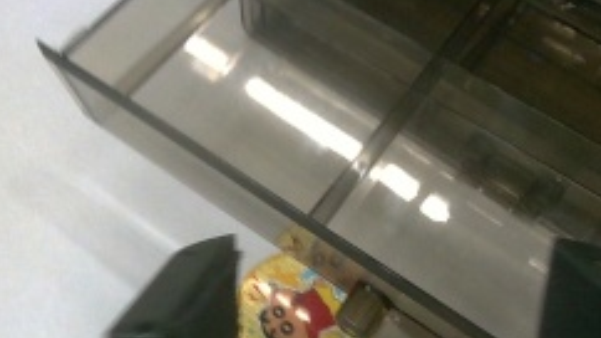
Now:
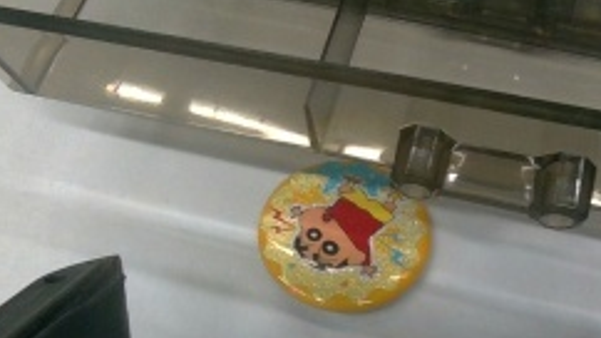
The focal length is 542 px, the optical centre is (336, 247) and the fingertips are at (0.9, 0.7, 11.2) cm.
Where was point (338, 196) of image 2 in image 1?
[310, 287]
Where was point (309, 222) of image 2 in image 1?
[278, 300]
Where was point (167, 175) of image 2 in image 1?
[184, 212]
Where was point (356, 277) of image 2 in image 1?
out of view
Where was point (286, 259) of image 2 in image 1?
[249, 325]
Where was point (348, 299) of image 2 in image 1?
out of view
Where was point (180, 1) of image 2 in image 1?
[251, 61]
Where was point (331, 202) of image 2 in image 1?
[303, 290]
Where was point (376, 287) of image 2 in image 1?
out of view
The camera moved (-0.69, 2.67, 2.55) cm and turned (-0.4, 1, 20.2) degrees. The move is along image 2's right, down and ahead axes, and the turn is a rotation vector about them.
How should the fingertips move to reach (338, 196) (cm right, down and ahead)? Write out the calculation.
In image 1: (310, 287)
Lens distortion: small
Corrected for the turn = (310, 287) rotated by (0.4, -1, -20.2) degrees = (315, 291)
Parallax in y = 291 − 196 = 95 px
Pixels from centre = 291 − 247 = 44 px
Depth = (focal length × move down − pixels from centre × move ahead) / parallax = (542 × 2.67 − 44 × 2.55) / 95 = (1447.14 − 112.2) / 95 = 1334.94 / 95 = 14.1 cm
Right of the camera = (x − centre x) × depth / focal length = (338 − 336) × 14.1 / 542 = 0.1 cm
Down from the camera = (y − centre y) × depth / focal length = (196 − 247) × 14.1 / 542 = -1.3 cm
From the fingertips = (right, down, depth) − fingertips = (0.1, -1.3, 14.1) − (0.9, 0.7, 11.2) = (-0.8, -2.0, 2.9) cm
Between the fingers? no
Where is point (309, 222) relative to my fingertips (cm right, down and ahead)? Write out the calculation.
In image 1: (278, 300)
Lens distortion: small
Corrected for the turn = (278, 300) rotated by (0.4, -1, -20.2) degrees = (290, 315)
Parallax in y = 315 − 222 = 93 px
Pixels from centre = 315 − 247 = 68 px
Depth = (focal length × move down − pixels from centre × move ahead) / parallax = (542 × 2.67 − 68 × 2.55) / 93 = (1447.14 − 173.4) / 93 = 1273.74 / 93 = 13.7 cm
Right of the camera = (x − centre x) × depth / focal length = (309 − 336) × 13.7 / 542 = -0.7 cm
Down from the camera = (y − centre y) × depth / focal length = (222 − 247) × 13.7 / 542 = -0.6 cm
From the fingertips = (right, down, depth) − fingertips = (-0.7, -0.6, 13.7) − (0.9, 0.7, 11.2) = (-1.6, -1.3, 2.5) cm
Between the fingers? no
